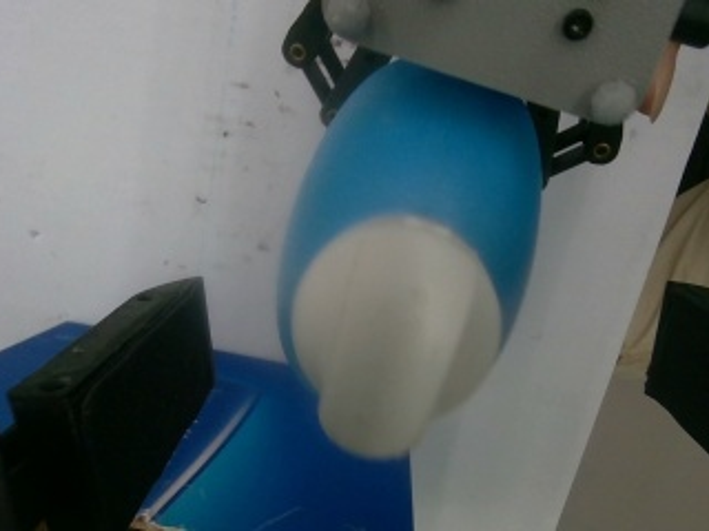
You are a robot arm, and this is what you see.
Could you estimate how far the cap located at (399, 332) is from the camera?
(a) 32 mm
(b) 129 mm
(c) 50 mm
(d) 81 mm
d
the depth at the spot at (610, 324)?
(a) 522 mm
(b) 328 mm
b
Judging by depth only, is the spot at (630, 421) nearer to the viewer than the spot at (641, 140)?
(a) No
(b) Yes
a
How far does the spot at (23, 242) lie from the point of view of this shot?
(a) 338 mm
(b) 517 mm
(c) 221 mm
a
Could you tell me how far apart the cap located at (399, 332) and the spot at (69, 102) really are?
(a) 3212 mm
(b) 323 mm
(c) 694 mm
(d) 1493 mm
b
For the log: distance between the spot at (630, 421) and the spot at (23, 242)?
(a) 2327 mm
(b) 1078 mm
b
Could you estimate how far the spot at (541, 262) is from the camera?
(a) 321 mm
(b) 512 mm
a
